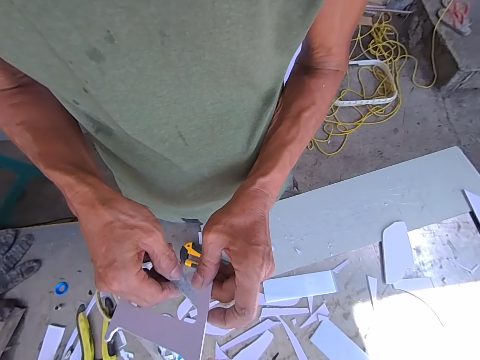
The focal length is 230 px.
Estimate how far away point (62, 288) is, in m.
0.453
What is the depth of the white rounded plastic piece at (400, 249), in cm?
45.0
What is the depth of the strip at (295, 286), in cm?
43.8
